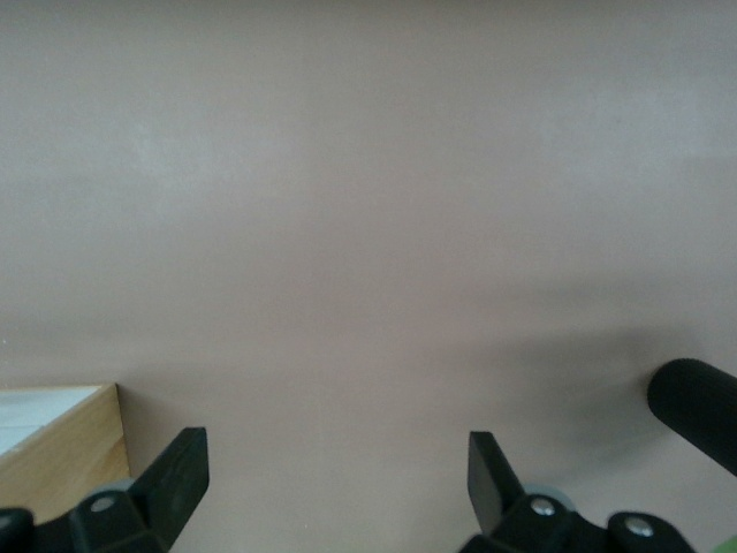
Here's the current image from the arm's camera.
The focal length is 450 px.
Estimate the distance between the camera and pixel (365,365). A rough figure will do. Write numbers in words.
five hundred eighty-three millimetres
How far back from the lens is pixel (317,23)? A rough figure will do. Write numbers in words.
five hundred fourteen millimetres
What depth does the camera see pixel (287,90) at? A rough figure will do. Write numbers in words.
five hundred twenty-six millimetres
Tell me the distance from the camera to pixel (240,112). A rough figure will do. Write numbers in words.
five hundred thirty millimetres
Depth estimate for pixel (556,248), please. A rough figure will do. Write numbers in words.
five hundred sixty millimetres
